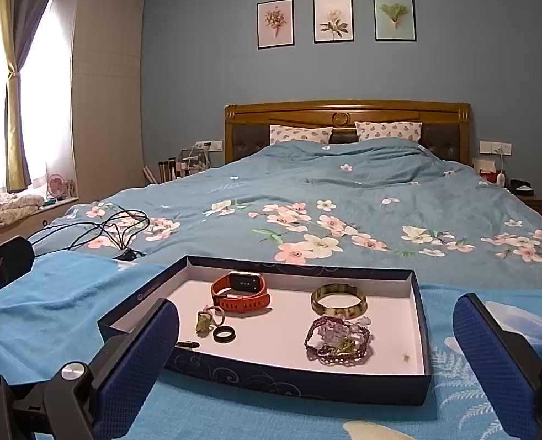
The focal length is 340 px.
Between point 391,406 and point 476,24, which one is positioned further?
point 476,24

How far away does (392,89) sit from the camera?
213.7 cm

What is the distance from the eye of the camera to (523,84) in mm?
1766

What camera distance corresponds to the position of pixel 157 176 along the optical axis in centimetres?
301.2

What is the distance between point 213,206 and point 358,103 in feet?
5.115

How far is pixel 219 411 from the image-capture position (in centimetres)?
22.7

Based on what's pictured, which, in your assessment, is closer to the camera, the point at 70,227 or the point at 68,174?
the point at 70,227

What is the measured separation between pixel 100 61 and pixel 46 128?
0.705 m

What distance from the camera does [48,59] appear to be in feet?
6.779

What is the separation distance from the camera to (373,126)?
2054mm

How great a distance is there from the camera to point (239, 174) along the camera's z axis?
1753 mm

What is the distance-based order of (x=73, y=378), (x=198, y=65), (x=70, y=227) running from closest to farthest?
(x=73, y=378) < (x=70, y=227) < (x=198, y=65)

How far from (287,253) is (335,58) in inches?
79.73

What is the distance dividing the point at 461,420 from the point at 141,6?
353.5 cm

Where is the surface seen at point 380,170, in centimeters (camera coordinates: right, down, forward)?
(57.4, -26.3, 171.8)

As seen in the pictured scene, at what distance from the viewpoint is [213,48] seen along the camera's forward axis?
2.514m

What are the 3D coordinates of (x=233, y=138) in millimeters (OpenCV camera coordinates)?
(-294, -622, 2547)

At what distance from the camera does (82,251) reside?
2.682 feet

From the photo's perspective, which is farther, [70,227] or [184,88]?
[184,88]

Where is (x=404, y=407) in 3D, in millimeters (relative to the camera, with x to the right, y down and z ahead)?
(95, 142, 212)

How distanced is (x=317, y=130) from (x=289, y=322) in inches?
79.27

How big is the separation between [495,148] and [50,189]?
338.9cm

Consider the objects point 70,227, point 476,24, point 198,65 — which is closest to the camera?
point 70,227
